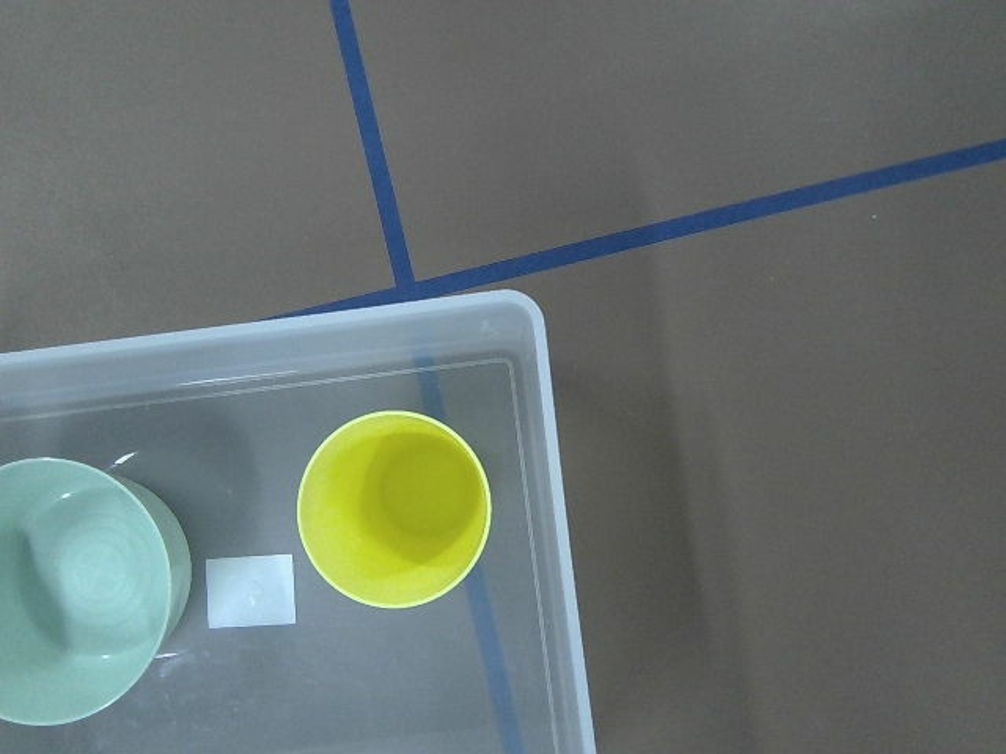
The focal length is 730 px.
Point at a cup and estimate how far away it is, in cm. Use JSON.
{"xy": [395, 508], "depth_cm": 36.5}
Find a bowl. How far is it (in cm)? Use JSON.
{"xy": [79, 591], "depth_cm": 37.1}
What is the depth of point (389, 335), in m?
0.309
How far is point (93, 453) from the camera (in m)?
0.376
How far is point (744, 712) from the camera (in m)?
0.357
